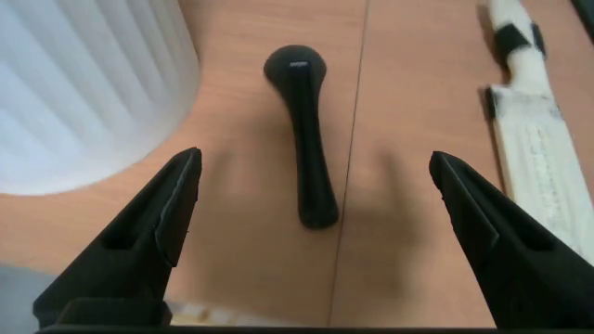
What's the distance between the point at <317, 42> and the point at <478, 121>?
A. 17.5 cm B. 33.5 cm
A.
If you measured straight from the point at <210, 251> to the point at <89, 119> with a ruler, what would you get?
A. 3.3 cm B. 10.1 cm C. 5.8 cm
B.
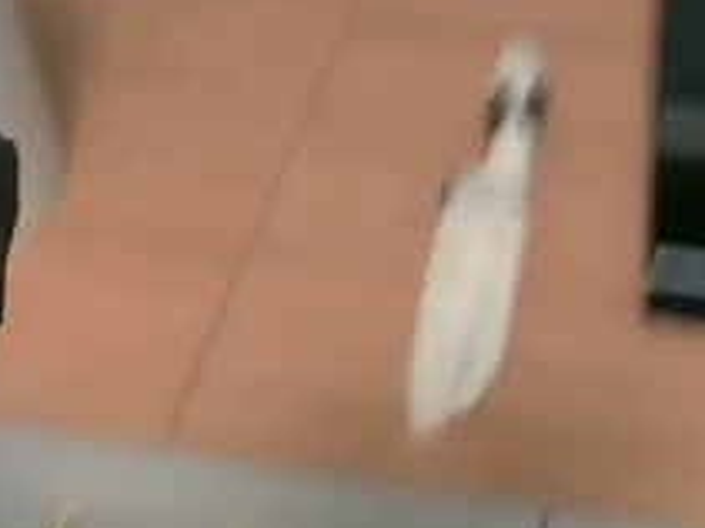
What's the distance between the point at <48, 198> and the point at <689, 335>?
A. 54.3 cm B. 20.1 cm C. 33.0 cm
C.
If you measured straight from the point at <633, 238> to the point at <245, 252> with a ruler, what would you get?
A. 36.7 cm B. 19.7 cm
B.
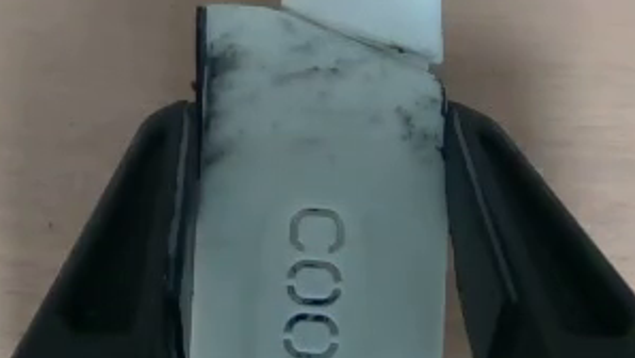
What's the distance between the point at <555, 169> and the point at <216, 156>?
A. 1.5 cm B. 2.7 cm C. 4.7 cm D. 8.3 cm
D.
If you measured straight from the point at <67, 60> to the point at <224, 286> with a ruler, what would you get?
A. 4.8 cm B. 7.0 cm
B.
